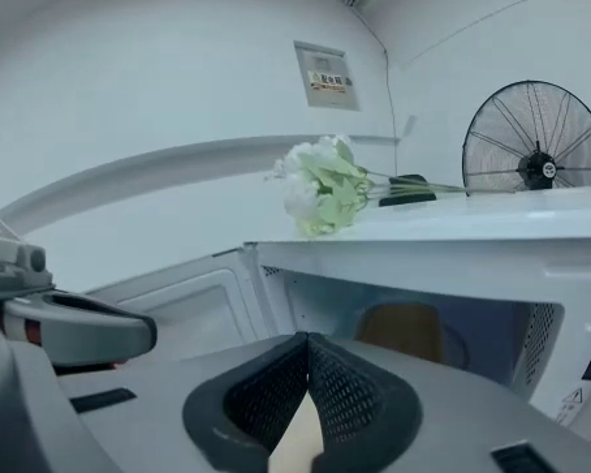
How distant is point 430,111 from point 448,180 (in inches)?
21.51

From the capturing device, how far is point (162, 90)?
784 millimetres

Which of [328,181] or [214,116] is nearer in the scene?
[328,181]

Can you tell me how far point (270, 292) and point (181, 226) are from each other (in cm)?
93.7

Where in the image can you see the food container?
(401,330)

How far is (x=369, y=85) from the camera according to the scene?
1.271 m

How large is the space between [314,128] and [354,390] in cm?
128.6

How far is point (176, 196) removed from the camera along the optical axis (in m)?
0.968

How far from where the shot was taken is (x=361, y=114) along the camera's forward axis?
1.250 metres

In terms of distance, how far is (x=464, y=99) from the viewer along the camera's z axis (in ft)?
2.936

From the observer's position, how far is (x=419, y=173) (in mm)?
1337

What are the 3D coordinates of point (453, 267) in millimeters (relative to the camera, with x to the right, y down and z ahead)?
(82, 16, 83)

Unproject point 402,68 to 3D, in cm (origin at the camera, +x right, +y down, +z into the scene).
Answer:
(86.3, -140.4, 119.0)

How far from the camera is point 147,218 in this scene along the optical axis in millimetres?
919

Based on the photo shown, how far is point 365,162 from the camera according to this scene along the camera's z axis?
1328 mm

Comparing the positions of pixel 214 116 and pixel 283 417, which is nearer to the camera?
pixel 283 417

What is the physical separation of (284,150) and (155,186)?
2.518 ft

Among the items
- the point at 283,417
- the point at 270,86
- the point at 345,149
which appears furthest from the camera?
the point at 270,86
